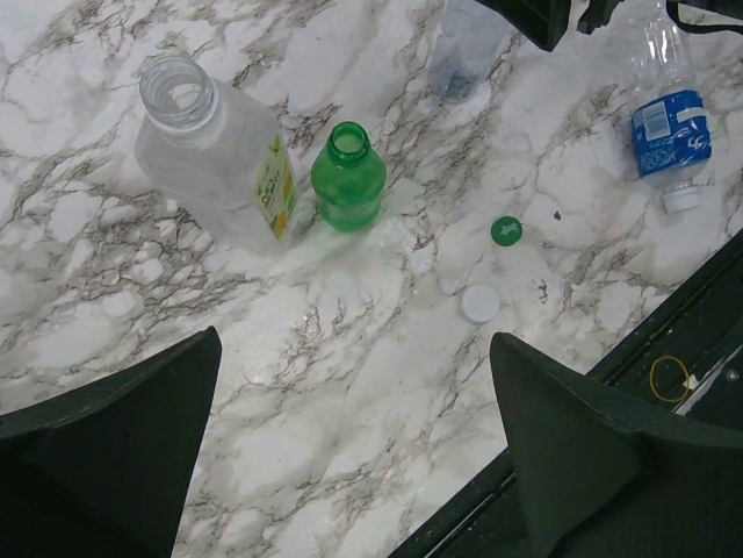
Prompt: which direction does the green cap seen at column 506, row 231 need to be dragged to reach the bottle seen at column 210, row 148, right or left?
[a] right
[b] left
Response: [b]

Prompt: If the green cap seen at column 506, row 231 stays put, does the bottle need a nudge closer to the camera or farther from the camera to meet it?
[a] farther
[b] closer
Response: [a]

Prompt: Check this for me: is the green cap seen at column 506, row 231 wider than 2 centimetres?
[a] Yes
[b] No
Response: [a]

